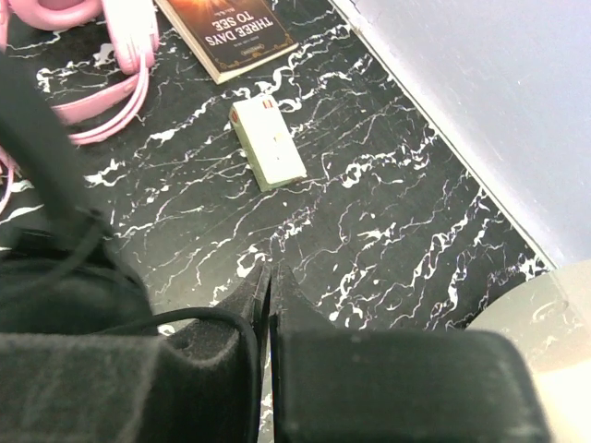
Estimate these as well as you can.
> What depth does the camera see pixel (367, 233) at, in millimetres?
Somewhere near 540 millimetres.
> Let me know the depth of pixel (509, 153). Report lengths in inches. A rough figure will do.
Estimated at 24 inches.
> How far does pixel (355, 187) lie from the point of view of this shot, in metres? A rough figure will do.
Somewhere near 0.55 metres.
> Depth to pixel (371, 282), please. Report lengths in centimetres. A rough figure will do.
The depth is 52 centimetres.
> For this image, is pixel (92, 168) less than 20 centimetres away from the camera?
No.
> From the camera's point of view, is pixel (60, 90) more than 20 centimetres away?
Yes.
